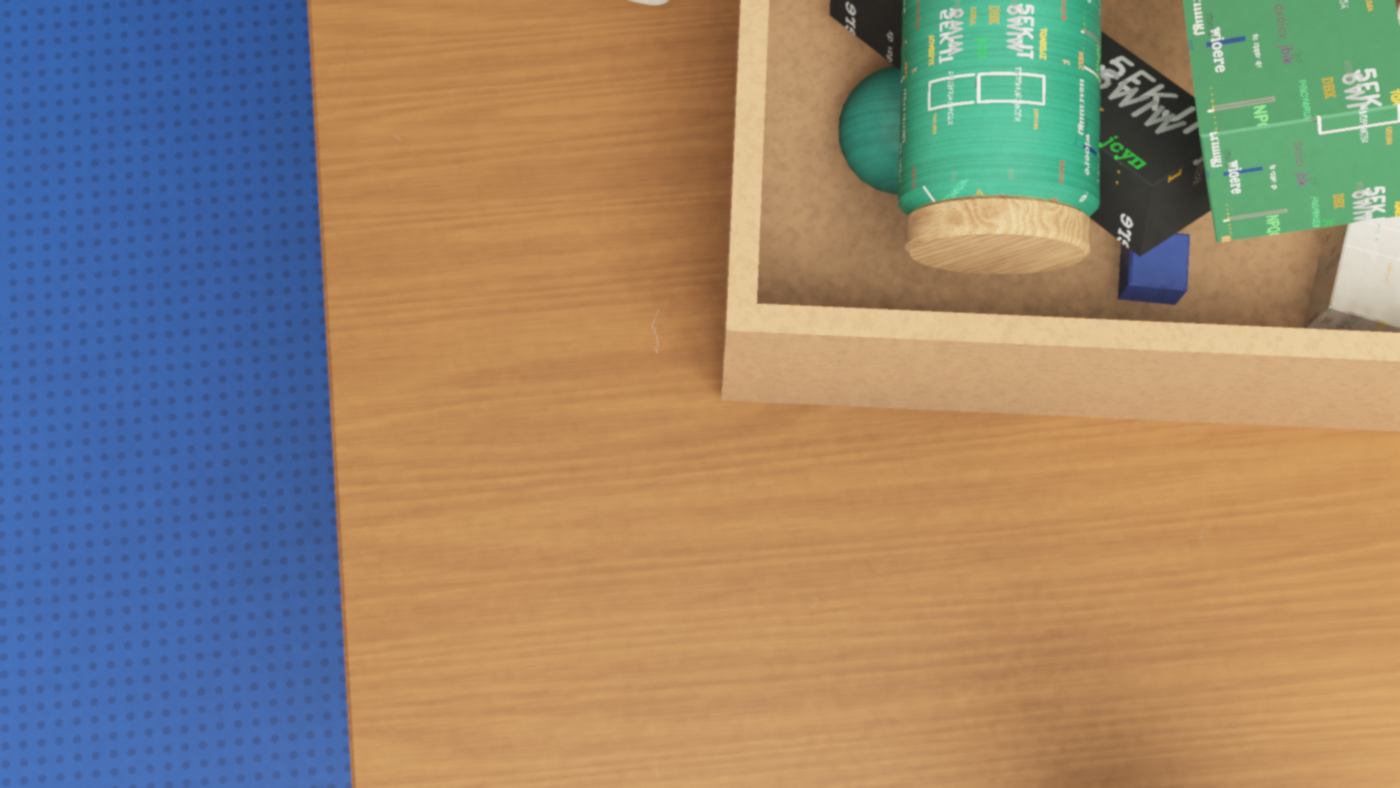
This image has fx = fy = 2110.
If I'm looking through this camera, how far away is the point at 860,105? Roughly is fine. 909 millimetres
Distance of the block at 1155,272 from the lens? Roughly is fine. 916 millimetres
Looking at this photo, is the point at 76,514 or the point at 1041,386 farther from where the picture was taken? The point at 76,514
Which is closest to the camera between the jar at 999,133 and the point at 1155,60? The jar at 999,133
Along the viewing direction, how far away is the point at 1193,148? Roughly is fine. 816 millimetres
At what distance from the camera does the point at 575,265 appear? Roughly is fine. 945 millimetres
